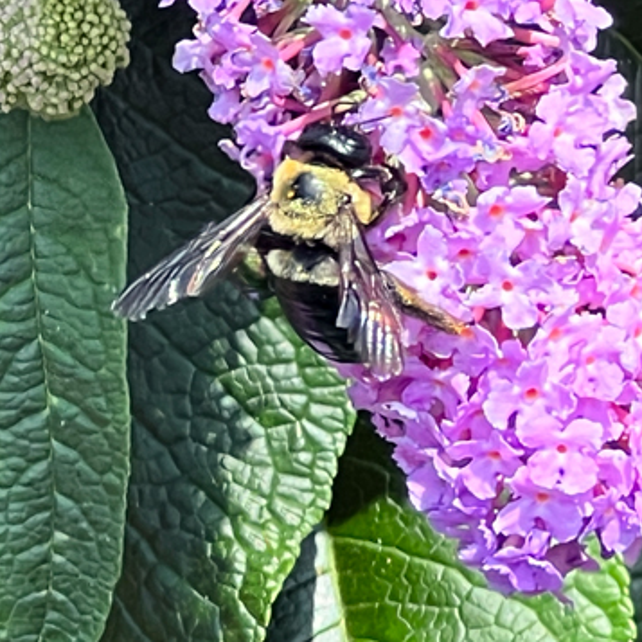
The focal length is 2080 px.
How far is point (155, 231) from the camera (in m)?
0.244
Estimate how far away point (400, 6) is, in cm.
18.6
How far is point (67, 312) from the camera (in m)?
0.215
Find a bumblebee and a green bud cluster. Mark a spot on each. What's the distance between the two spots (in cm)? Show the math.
Bumblebee: pixel (306, 254), depth: about 19.2 cm
Green bud cluster: pixel (33, 27), depth: about 21.4 cm
Gap in the image plane: about 3.7 cm
Depth gap = 21.4 - 19.2 = 2.2 cm
Straight-line distance = sqrt(gap in the image plane^2 + depth gap^2) = sqrt(3.7^2 + 2.2^2) = 4.3 cm
